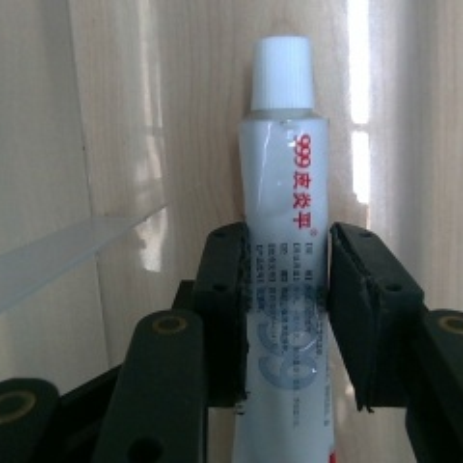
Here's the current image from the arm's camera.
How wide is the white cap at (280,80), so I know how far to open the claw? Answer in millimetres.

12

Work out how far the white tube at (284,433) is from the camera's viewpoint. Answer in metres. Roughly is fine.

0.09

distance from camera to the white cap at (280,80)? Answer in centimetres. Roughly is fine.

9

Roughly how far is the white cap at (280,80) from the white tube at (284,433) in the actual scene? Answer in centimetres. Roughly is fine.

8

